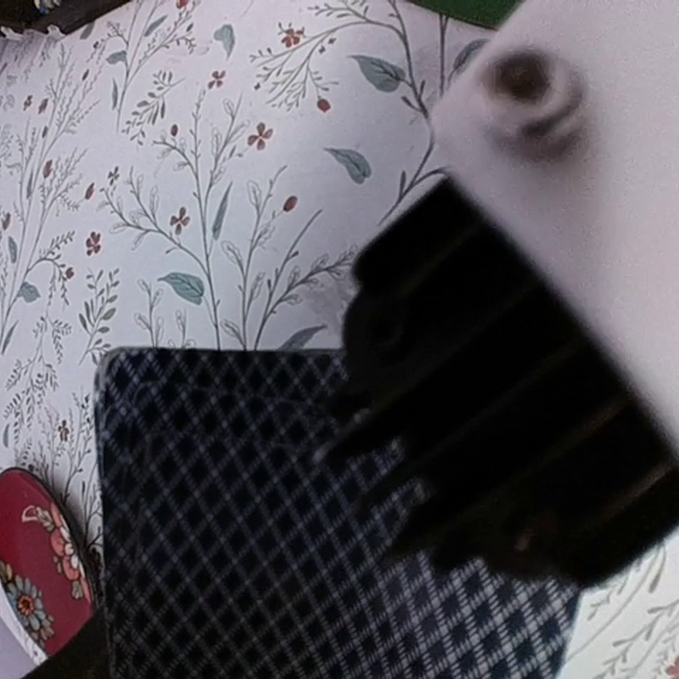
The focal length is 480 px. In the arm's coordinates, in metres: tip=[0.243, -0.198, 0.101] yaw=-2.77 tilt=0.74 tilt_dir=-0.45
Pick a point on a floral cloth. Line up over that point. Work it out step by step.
Floral cloth: at (186, 169)
Where the gripper would land: (282, 577)
Error right in the image: about -0.121 m
Error up in the image: about 0.152 m
Image right, in the arm's axes = (cos(yaw), sin(yaw)) = (cos(-2.77), sin(-2.77)) = (-0.932, -0.363)
Image up, in the arm's axes = (-sin(yaw), cos(yaw)) = (0.363, -0.932)
Move = error right * image right + error up * image up = -0.121 * (-0.932, -0.363) + 0.152 * (0.363, -0.932) = (0.168, -0.098) m
Target = tip + move = (0.243, -0.198) + (0.168, -0.098) = (0.411, -0.296) m
Distance to move = sqrt(0.168^2 + (-0.098)^2) = 0.194 m
Lined up already (within 0.02 m)? 0.194 >= 0.02, so no
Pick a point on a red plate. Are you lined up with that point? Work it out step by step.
Red plate: at (37, 550)
Where the gripper would land: (282, 577)
Error right in the image: about -0.281 m
Error up in the image: about -0.100 m, ignoring height (the point only appears above the landing spot because of the viewpoint)
Image right, in the arm's axes = (cos(yaw), sin(yaw)) = (cos(-2.77), sin(-2.77)) = (-0.932, -0.363)
Image up, in the arm's axes = (-sin(yaw), cos(yaw)) = (0.363, -0.932)
Move = error right * image right + error up * image up = -0.281 * (-0.932, -0.363) + (-0.100) * (0.363, -0.932) = (0.226, 0.195) m
Target = tip + move = (0.243, -0.198) + (0.226, 0.195) = (0.469, -0.003) m
Distance to move = sqrt(0.226^2 + 0.195^2) = 0.298 m
Lined up (within 0.02 m)? 0.298 >= 0.02, so no
